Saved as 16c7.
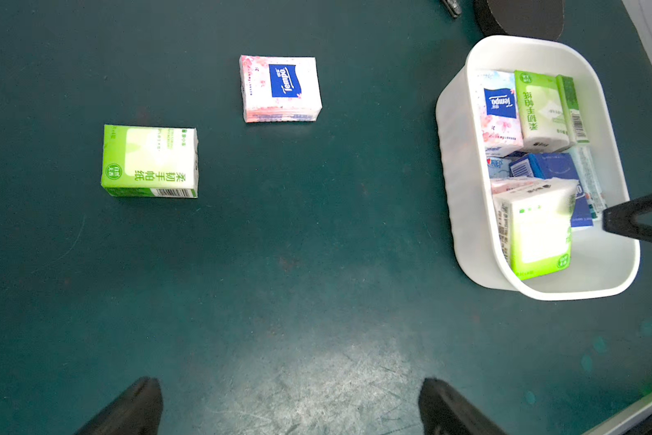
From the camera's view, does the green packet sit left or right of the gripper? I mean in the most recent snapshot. left
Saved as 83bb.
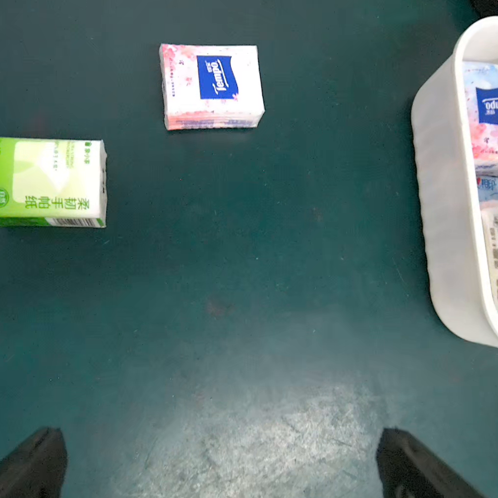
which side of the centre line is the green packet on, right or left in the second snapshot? left
